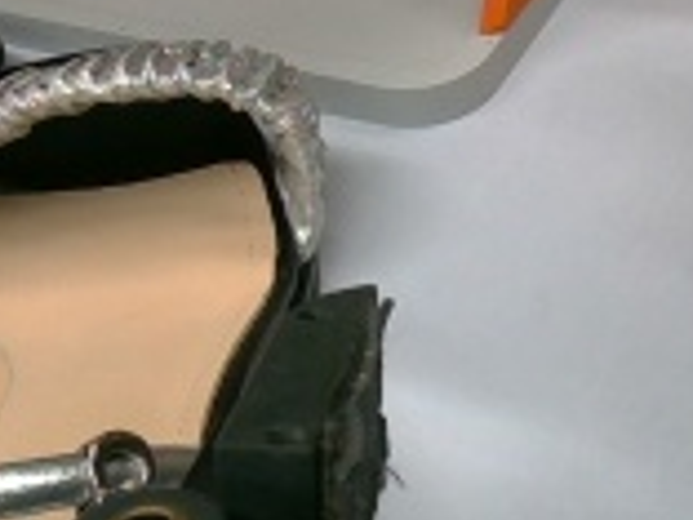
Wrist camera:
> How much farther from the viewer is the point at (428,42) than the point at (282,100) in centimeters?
6.3 cm behind.
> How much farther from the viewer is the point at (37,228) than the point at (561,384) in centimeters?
4.1 cm behind.
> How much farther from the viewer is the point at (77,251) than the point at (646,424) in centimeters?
4.2 cm behind.
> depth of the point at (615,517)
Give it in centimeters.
I'd estimate 16.3 cm.
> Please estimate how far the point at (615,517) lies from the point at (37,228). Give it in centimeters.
I get 14.2 cm.
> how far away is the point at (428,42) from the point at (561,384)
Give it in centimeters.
I'd say 11.6 cm.
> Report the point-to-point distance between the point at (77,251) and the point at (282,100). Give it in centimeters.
It's about 5.7 cm.
